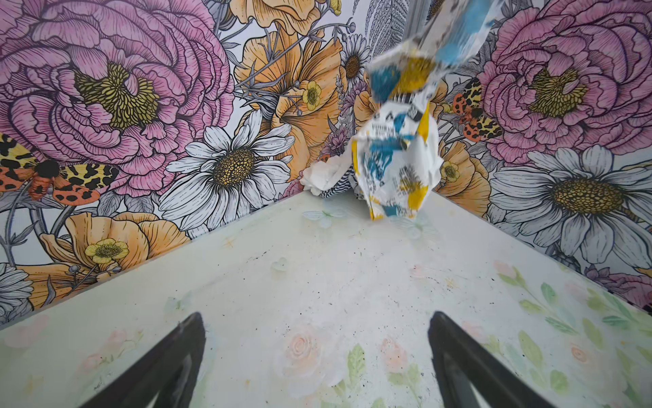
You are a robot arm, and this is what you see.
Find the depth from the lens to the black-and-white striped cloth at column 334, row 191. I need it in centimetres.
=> The camera is 64 cm from the black-and-white striped cloth at column 334, row 191.
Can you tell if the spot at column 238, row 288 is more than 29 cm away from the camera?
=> yes
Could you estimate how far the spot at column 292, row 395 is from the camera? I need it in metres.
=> It's about 0.33 m away.
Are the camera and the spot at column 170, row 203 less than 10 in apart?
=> no
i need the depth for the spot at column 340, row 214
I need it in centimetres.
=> Around 62 cm.
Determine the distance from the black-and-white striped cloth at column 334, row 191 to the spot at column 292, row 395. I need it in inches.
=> I get 17 in.
